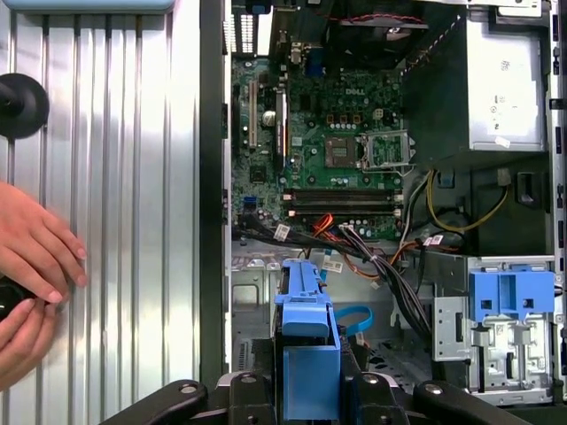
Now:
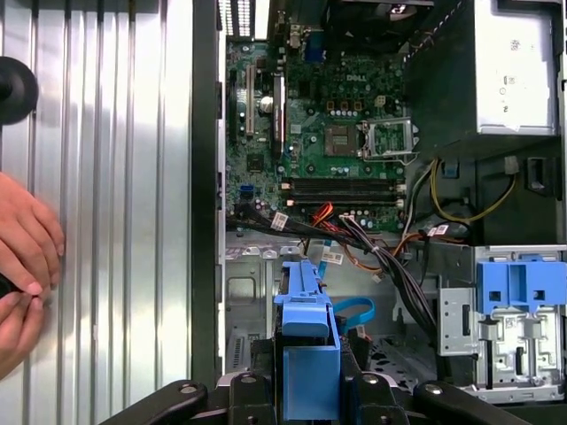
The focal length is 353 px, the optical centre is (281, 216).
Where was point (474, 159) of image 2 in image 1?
[469, 169]
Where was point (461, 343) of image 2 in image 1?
[454, 349]
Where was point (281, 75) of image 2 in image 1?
[283, 92]
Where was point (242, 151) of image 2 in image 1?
[245, 163]
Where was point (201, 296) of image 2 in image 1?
[209, 306]
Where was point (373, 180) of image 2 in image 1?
[371, 190]
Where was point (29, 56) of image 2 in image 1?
[40, 72]
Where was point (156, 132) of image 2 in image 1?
[162, 144]
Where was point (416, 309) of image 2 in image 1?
[413, 316]
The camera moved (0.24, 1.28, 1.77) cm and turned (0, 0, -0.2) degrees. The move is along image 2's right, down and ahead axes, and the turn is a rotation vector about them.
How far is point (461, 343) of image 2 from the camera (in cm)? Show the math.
In image 1: (454, 349)
Lens distortion: small
With the camera's turn undone = (454, 349) rotated by (0, 0, 0.2) degrees = (454, 350)
Disparity in x = 454 − 461 = -7 px, too small to triangulate
Depth ≈ 31.4 cm
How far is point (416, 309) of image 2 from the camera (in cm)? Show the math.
In image 1: (413, 316)
Lens distortion: small
With the camera's turn undone = (413, 316) rotated by (0, 0, 0.2) degrees = (413, 316)
Disparity in y = 316 − 309 = 7 px, too small to triangulate
Depth ≈ 34.7 cm
